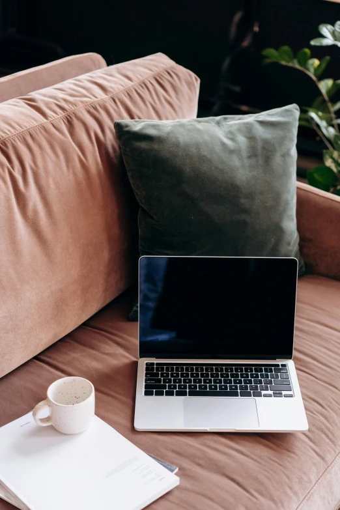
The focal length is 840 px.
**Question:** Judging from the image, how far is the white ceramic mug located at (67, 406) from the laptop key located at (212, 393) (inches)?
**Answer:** about 11.2 in

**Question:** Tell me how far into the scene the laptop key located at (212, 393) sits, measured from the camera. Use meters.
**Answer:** about 1.540 m

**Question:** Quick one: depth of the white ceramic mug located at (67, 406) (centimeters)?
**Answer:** about 140.5 cm

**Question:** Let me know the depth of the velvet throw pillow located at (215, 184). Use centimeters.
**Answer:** about 168.0 cm

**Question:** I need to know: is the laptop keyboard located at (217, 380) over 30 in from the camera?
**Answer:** yep

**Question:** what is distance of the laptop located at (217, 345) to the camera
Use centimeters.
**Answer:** about 160.4 cm

